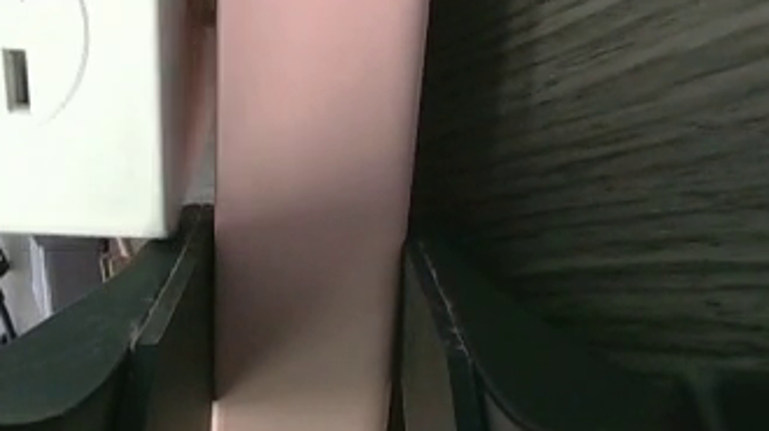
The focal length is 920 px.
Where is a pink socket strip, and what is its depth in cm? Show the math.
Pixel: (320, 96)
Edges: (215, 220), (406, 225)
Apparent size = √((406 − 215)² + (225 − 220)²) = 191 px
Actual size ≈ 2.7 cm
Distance from the camera = focal length × actual size ÷ apparent size = 920 × 2.7 ÷ 191 = 13.0 cm
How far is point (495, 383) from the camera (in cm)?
7.8
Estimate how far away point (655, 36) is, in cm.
10.5
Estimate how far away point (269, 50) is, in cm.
11.9
